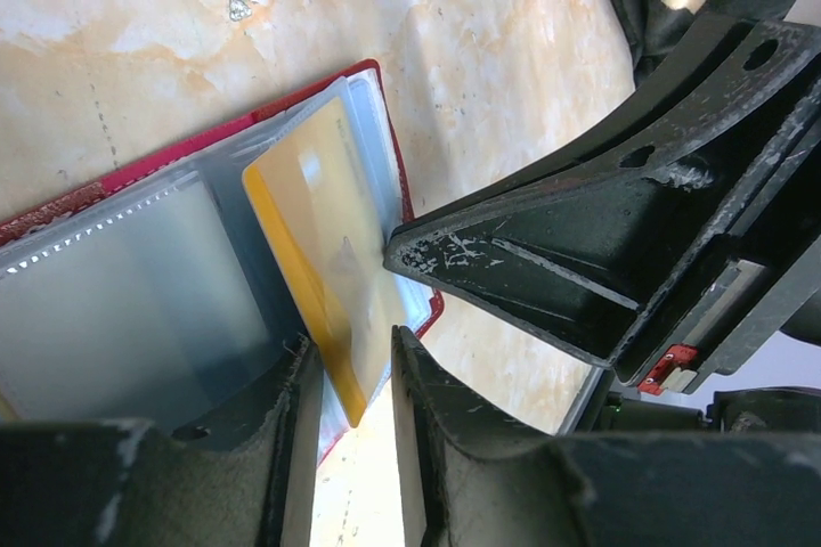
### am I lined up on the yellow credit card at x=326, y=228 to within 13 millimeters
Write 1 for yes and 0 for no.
0

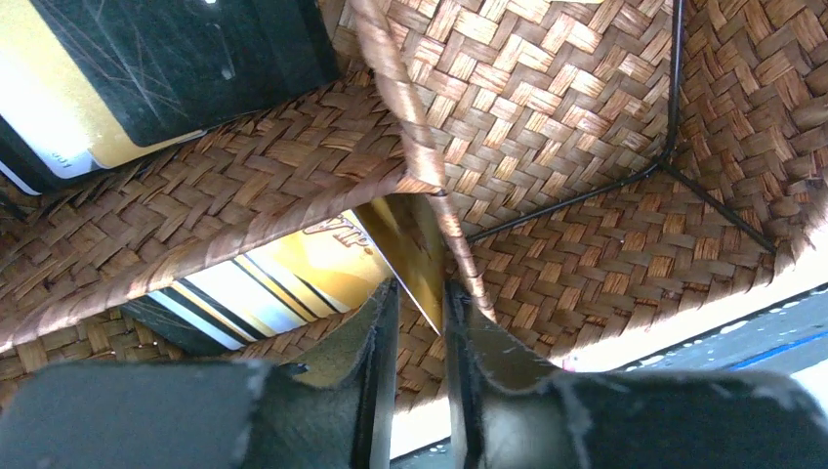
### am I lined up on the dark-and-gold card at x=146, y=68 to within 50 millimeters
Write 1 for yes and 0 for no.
0

